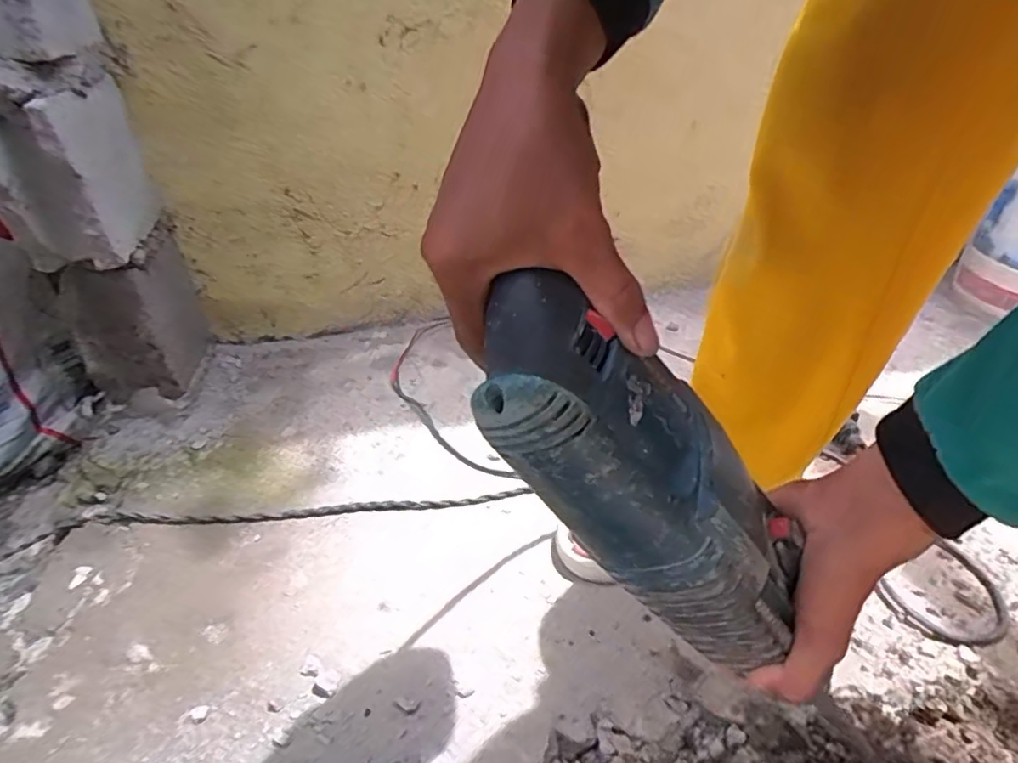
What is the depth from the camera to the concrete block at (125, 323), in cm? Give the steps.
Edges: (163, 223), (117, 402)
Physical span parallel to the image plane ≈ 26.4 cm
Span in pixels = √((163 - 117)² + (402 - 223)²) = 185 px
Focal length ≈ 620 px
Distance = focal length × physical span / span in pixels = 620 × 26.4 / 185 = 88.5 cm
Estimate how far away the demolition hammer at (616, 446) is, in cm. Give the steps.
Edges: (486, 303), (791, 636)
Physical span parallel to the image plane ≈ 22.0 cm
Span in pixels = √((791 - 486)² + (636 - 303)²) = 452 px
Distance = focal length × physical span / span in pixels = 620 × 22.0 / 452 = 30.2 cm
